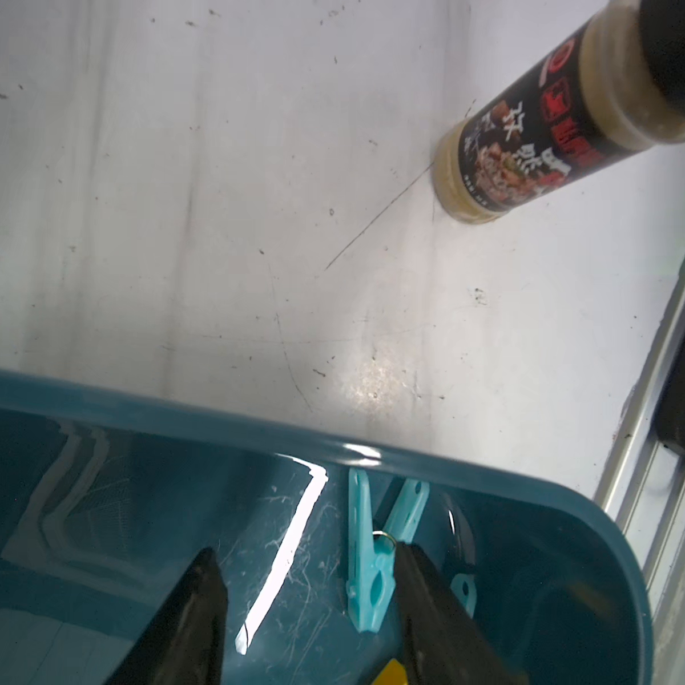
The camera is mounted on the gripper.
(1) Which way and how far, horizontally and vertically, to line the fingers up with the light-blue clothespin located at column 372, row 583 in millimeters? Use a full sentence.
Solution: In the plane at right angles to the fingers, the tool must move to align with the light-blue clothespin located at column 372, row 583 by 26mm right and 50mm down.
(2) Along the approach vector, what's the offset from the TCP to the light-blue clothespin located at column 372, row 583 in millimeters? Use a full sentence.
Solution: The gripper's remaining advance to be level with the light-blue clothespin located at column 372, row 583 is 26mm.
